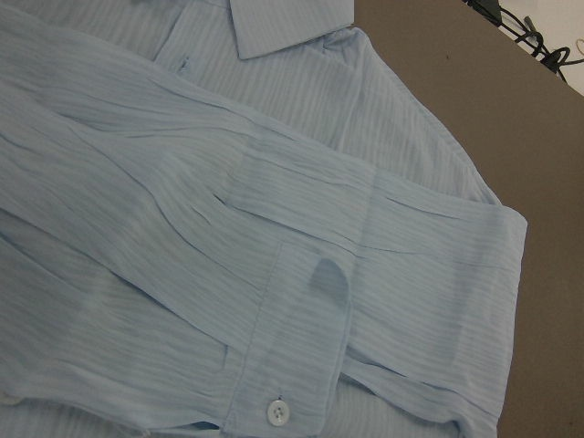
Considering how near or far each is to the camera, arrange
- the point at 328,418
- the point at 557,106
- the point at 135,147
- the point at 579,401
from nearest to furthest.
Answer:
the point at 135,147, the point at 328,418, the point at 579,401, the point at 557,106

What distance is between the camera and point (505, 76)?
16.37 inches

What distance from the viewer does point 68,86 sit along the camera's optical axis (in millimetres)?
221

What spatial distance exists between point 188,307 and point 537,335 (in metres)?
0.285

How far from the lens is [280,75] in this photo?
0.289 m

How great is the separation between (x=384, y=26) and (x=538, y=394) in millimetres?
318

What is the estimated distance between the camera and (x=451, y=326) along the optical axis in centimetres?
29.5

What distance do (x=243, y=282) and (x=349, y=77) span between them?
175mm

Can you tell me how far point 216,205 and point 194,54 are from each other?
98 mm

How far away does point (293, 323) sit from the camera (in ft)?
0.795

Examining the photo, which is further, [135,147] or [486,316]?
[486,316]

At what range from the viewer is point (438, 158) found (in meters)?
0.339

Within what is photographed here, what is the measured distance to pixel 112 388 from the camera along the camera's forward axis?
189 millimetres

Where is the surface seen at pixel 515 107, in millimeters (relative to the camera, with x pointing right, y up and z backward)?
(215, 111, -410)

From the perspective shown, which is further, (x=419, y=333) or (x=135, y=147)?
(x=419, y=333)

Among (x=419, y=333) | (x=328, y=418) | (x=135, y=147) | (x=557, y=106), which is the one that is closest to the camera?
(x=135, y=147)

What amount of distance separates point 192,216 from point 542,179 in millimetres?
338

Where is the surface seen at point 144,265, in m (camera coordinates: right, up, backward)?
(-0.073, -0.021, -0.209)

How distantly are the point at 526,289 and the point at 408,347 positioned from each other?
142mm

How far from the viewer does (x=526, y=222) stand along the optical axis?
0.355 m

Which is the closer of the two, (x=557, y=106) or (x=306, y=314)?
(x=306, y=314)

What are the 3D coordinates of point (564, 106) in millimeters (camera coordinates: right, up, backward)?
(290, 123, -451)

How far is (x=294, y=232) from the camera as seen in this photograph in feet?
0.857
